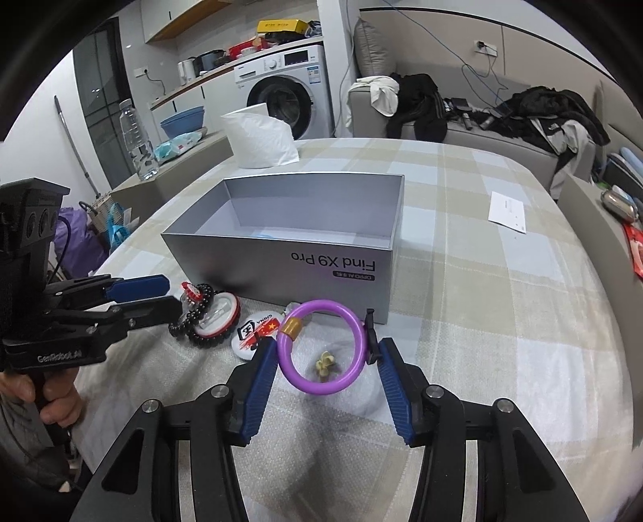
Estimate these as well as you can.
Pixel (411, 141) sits 440 mm from the camera.
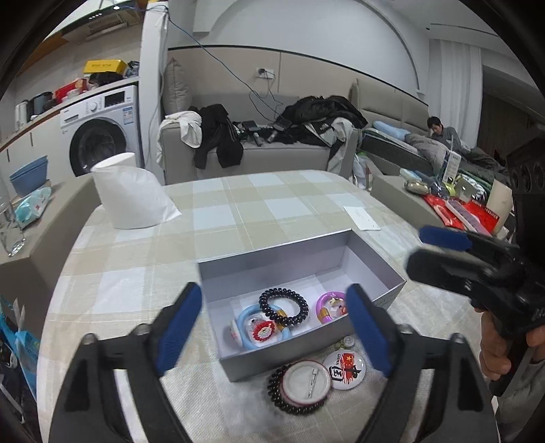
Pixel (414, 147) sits 1448 mm from the camera.
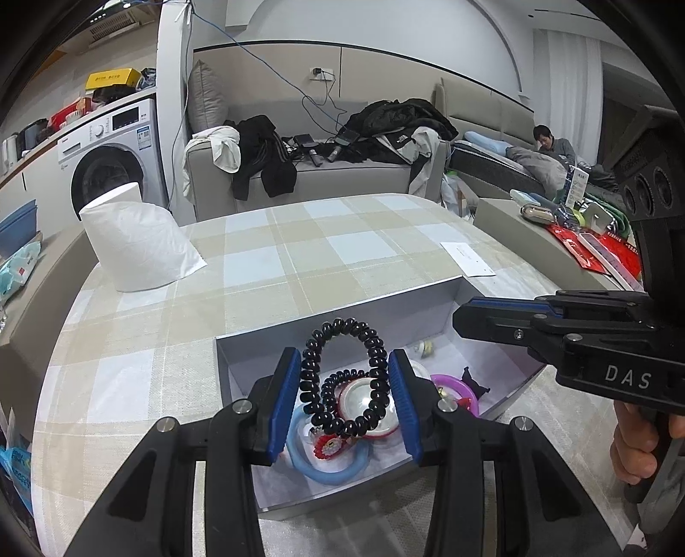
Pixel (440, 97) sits 1593 mm from the camera.
